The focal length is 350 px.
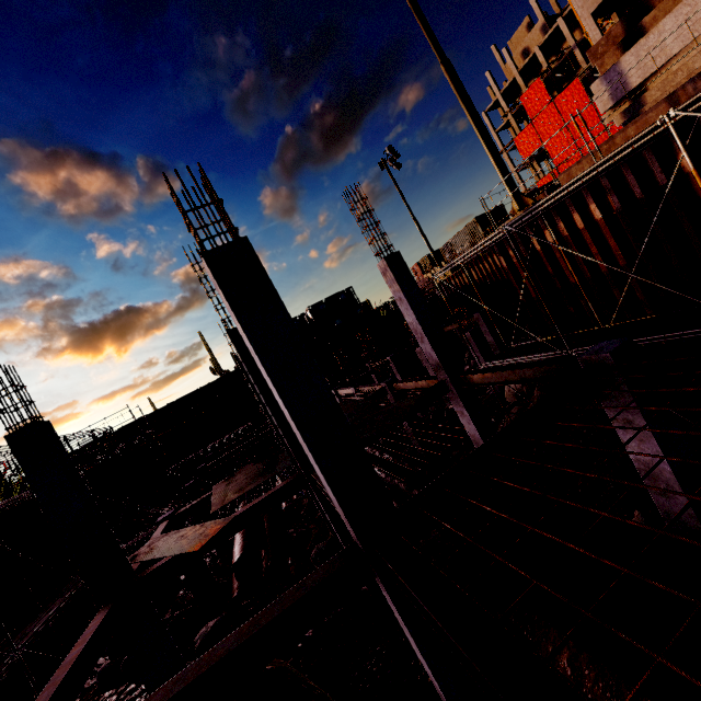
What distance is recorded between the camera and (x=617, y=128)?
45.2 metres

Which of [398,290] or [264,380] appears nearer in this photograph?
[264,380]

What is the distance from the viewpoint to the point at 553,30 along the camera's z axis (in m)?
48.1

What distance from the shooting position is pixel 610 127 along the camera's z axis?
4572 centimetres

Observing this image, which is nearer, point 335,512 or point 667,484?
point 667,484

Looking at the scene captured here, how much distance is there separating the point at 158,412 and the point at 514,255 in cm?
3229

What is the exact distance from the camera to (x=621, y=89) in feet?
33.1

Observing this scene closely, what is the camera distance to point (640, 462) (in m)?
6.28

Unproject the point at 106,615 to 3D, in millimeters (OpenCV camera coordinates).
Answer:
(-4756, 5162, 6840)

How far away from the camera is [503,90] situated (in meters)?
57.3

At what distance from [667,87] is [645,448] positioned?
9932 mm

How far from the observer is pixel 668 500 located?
614 centimetres

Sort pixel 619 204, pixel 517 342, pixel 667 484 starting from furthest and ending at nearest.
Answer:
pixel 517 342 → pixel 619 204 → pixel 667 484

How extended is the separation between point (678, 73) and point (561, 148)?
53.5 m

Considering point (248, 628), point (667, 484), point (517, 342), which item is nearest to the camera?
point (248, 628)

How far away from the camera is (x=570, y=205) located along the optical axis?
9578 mm

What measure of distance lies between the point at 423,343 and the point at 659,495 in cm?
632

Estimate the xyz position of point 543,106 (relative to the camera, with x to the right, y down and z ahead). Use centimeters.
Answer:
(2827, -3563, 5125)

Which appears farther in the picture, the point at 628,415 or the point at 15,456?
the point at 15,456

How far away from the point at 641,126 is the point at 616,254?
306 centimetres

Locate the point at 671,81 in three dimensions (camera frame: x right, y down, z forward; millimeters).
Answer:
(8484, -7096, 9250)

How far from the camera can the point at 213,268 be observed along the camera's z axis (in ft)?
13.9

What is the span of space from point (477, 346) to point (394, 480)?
8.50m
